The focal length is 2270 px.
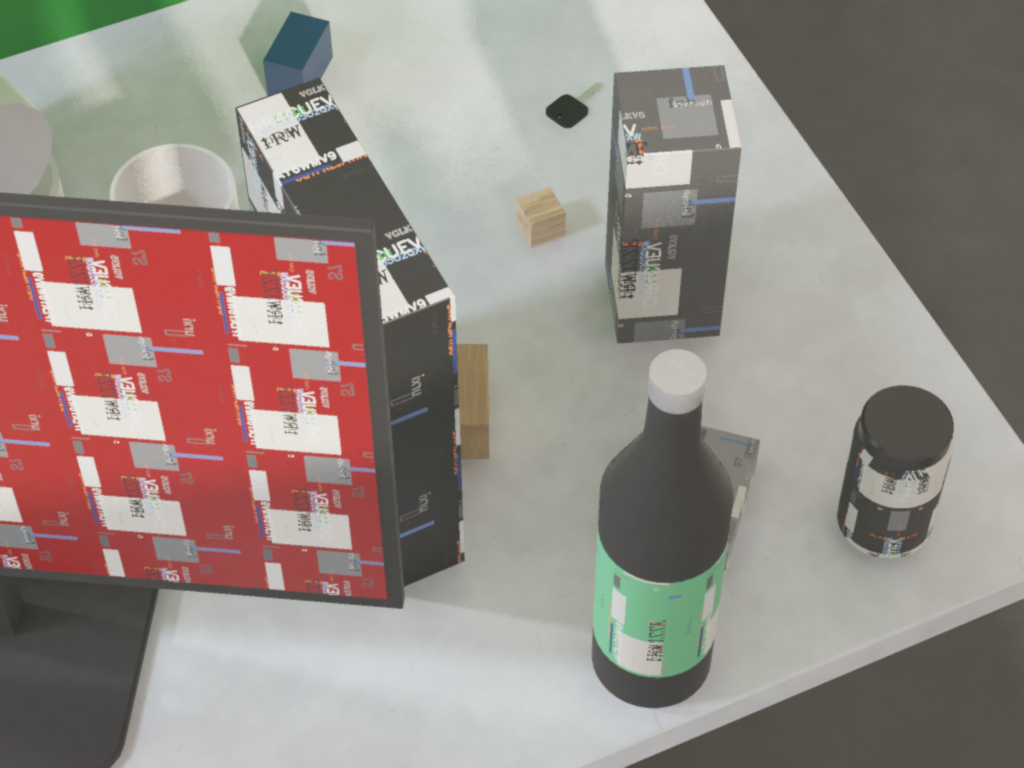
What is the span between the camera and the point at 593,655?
1421 millimetres

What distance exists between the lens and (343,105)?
1.717 meters

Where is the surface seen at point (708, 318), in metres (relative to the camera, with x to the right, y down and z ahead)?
(0.136, -0.045, 1.568)

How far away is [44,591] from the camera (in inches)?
57.23

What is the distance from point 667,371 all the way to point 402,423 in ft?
0.647

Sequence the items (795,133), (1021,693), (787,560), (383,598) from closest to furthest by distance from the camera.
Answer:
(383,598) < (787,560) < (795,133) < (1021,693)

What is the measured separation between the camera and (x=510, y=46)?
1753 millimetres

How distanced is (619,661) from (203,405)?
33.6 cm

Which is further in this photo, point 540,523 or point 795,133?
point 795,133

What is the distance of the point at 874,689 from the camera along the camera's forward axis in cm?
218.9

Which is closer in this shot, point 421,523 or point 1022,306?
point 421,523

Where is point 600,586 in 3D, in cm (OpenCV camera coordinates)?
(5.2, 12.0, 134.3)

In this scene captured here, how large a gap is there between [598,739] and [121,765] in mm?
293

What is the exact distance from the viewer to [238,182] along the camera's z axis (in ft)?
5.484

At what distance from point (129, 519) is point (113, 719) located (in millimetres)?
173

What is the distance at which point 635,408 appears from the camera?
1.550 m

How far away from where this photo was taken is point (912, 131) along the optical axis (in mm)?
2618
